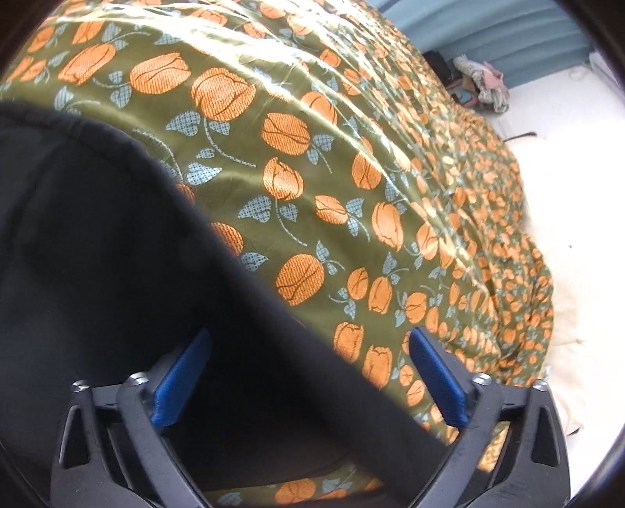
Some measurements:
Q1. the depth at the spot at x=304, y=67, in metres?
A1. about 0.207m

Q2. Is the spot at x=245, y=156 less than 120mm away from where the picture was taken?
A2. no

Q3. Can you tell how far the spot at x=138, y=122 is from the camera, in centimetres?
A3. about 10.5cm

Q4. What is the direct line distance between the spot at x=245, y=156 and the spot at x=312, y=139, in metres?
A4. about 0.062m

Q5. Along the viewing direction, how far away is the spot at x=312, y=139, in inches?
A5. about 7.0in

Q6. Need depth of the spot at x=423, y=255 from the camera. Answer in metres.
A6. about 0.255m

